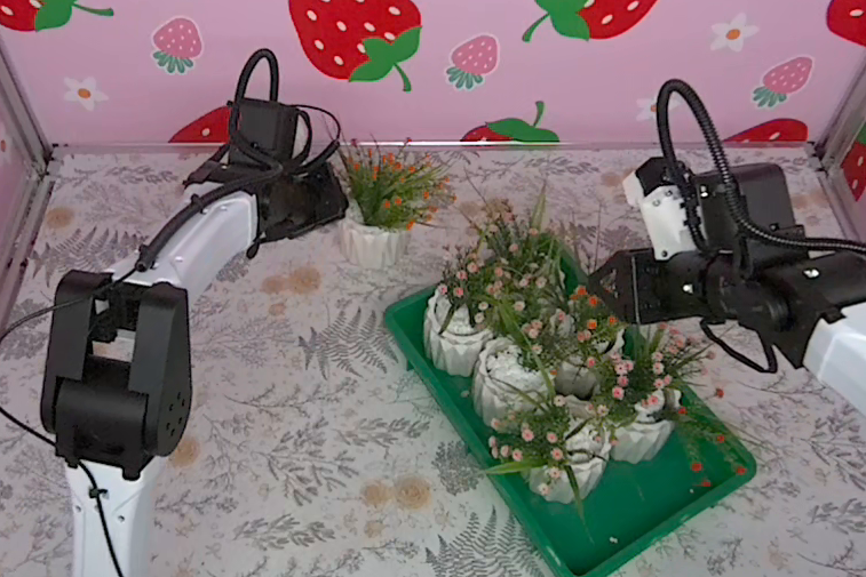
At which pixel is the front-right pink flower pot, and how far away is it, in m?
(644, 437), 0.881 m
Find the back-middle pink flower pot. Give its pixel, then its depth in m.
(513, 264), 0.929 m
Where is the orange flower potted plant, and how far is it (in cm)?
(598, 325), 86.4 cm
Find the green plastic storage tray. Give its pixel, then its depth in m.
(640, 506), 0.894 m
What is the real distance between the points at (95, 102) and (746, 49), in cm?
91.9
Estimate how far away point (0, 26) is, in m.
1.097
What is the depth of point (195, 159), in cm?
123.0
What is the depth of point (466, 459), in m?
0.930
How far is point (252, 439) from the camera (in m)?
0.951
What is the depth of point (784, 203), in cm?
63.8
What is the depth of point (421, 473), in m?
0.920
